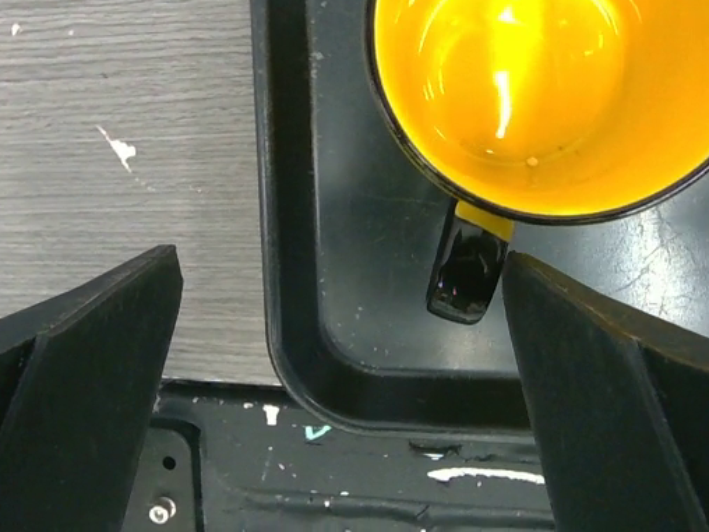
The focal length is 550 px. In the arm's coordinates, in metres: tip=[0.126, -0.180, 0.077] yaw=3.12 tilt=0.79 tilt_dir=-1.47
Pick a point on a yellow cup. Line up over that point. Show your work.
Yellow cup: at (575, 35)
Where the gripper would land: (361, 226)
Offset right in the image ≈ 0.064 m
Offset up in the image ≈ 0.062 m
Image right, in the arm's axes = (cos(yaw), sin(yaw)) = (cos(3.12), sin(3.12)) = (-1.000, 0.022)
Image up, in the arm's axes = (-sin(yaw), cos(yaw)) = (-0.022, -1.000)
Move = offset right × image right + offset up × image up = 0.064 × (-1.000, 0.022) + 0.062 × (-0.022, -1.000) = (-0.065, -0.061) m
Target = tip + move = (0.126, -0.180) + (-0.065, -0.061) = (0.061, -0.241) m
Length of the move = √((-0.065)² + (-0.061)²) = 0.089 m
Already lined up (within 0.02 m)? 0.089 ≥ 0.02, so no
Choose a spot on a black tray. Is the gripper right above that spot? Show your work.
Black tray: at (702, 260)
Where the gripper would land: (361, 226)
Offset right in the image ≈ 0.125 m
Offset up in the image ≈ -0.008 m
Image right, in the arm's axes = (cos(yaw), sin(yaw)) = (cos(3.12), sin(3.12)) = (-1.000, 0.022)
Image up, in the arm's axes = (-sin(yaw), cos(yaw)) = (-0.022, -1.000)
Move = offset right × image right + offset up × image up = 0.125 × (-1.000, 0.022) + (-0.008) × (-0.022, -1.000) = (-0.125, 0.011) m
Target = tip + move = (0.126, -0.180) + (-0.125, 0.011) = (0.001, -0.169) m
Length of the move = √((-0.125)² + 0.011²) = 0.125 m
Lined up (within 0.02 m)? 0.125 ≥ 0.02, so no
